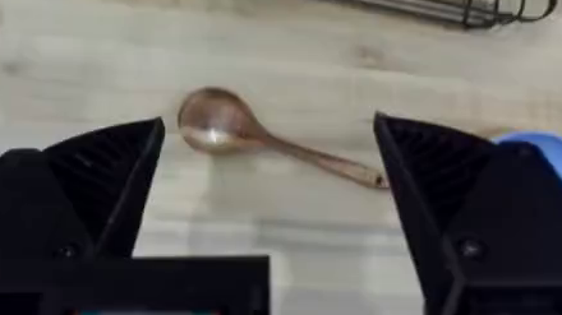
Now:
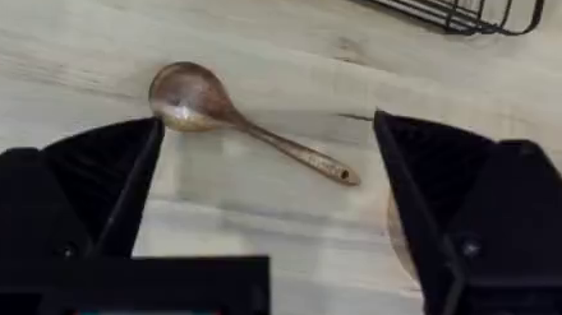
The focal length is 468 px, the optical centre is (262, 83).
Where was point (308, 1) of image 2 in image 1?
[321, 16]
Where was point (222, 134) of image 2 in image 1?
[252, 152]
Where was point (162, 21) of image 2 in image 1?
[184, 52]
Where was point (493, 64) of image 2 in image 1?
[518, 54]
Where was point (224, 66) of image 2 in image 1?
[248, 88]
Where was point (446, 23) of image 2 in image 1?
[464, 19]
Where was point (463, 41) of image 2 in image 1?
[484, 35]
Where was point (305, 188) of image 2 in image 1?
[341, 198]
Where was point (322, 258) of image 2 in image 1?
[367, 268]
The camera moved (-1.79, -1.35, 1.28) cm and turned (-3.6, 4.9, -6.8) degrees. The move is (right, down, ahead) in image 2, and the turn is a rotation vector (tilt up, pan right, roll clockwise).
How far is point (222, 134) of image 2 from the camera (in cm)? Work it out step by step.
Match in image 1: (252, 152)
Lens distortion: small
With the camera's turn undone = (252, 152) rotated by (3.6, -4.9, 6.8) degrees = (206, 119)
Parallax in x = 206 - 222 = -16 px
Pixels from centre = 206 - 262 = -56 px
Depth = (focal length * move right - pixels from centre * move ahead) / parallax = (468 * (-1.79) - (-56) * 1.28) / (-16) = (-837.72 - (-71.68)) / (-16) = -766.04 / (-16) = 47.9 cm
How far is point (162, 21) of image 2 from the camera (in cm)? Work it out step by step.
Match in image 1: (184, 52)
Lens distortion: small
With the camera's turn undone = (184, 52) rotated by (3.6, -4.9, 6.8) degrees = (148, 10)
Parallax in x = 148 - 162 = -14 px
Pixels from centre = 148 - 262 = -114 px
Depth = (focal length * move right - pixels from centre * move ahead) / parallax = (468 * (-1.79) - (-114) * 1.28) / (-14) = (-837.72 - (-145.92)) / (-14) = -691.8 / (-14) = 49.4 cm
